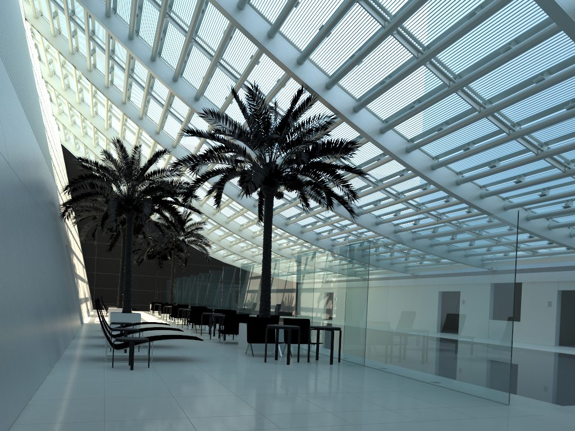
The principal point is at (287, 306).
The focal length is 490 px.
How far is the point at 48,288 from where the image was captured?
970 centimetres

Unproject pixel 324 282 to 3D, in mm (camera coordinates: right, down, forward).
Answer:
(940, -618, 12324)

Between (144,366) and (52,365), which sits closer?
(52,365)

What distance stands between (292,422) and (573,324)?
2062cm

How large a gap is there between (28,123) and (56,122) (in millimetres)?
26468

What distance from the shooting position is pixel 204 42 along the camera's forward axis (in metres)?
15.0

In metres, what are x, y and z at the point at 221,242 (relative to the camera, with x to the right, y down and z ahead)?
(-4.95, -4.79, 36.70)

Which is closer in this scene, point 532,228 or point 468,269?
point 468,269

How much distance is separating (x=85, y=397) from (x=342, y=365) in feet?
18.6

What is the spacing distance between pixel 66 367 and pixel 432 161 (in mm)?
11170

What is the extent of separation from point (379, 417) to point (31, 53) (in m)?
23.0

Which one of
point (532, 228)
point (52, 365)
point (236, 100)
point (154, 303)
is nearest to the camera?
point (52, 365)

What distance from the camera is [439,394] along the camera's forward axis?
722 centimetres

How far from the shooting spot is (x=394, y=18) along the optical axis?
988cm

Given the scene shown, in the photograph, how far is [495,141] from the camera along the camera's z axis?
1184 cm

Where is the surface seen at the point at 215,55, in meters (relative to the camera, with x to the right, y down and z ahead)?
(-2.14, -7.45, 14.50)

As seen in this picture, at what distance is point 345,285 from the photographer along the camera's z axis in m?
11.3

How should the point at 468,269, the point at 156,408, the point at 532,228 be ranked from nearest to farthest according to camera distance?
the point at 156,408
the point at 468,269
the point at 532,228

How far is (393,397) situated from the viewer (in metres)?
6.88

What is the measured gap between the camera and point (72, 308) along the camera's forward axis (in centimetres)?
1564

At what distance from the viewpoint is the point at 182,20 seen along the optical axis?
48.1ft

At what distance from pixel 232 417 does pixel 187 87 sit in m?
15.7

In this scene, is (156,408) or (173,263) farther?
(173,263)
